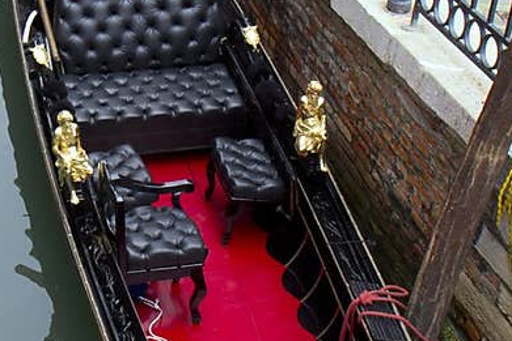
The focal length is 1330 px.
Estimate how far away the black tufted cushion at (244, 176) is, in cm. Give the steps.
Edges: (212, 172), (279, 172)
Real size ≈ 21.9 cm
Apparent size = 279 − 212 = 67 px
Distance from the camera = focal length × real size ÷ apparent size = 1330 × 21.9 ÷ 67 = 434.7 cm
